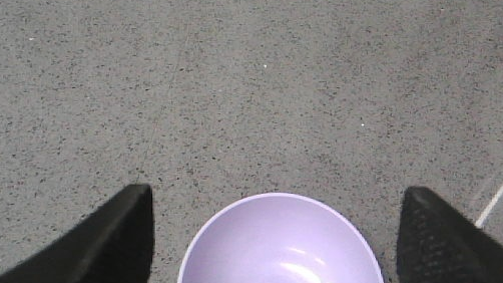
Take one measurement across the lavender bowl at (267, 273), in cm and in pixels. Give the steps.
Real size: about 12.9 cm
Edge pixels: (179, 273), (380, 273)
Apparent size = 380 - 179 = 201 px
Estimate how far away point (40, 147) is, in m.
0.439
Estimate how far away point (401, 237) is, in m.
0.119
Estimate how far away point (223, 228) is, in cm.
35.1
